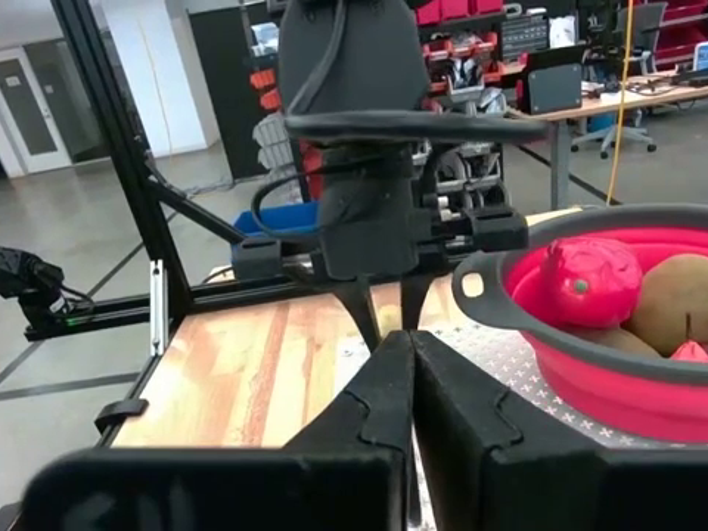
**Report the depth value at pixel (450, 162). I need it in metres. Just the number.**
2.426

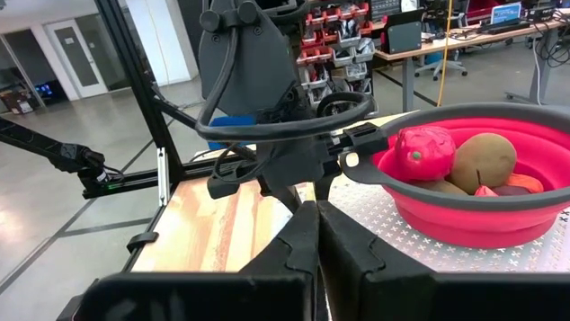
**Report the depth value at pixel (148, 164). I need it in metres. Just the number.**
3.056

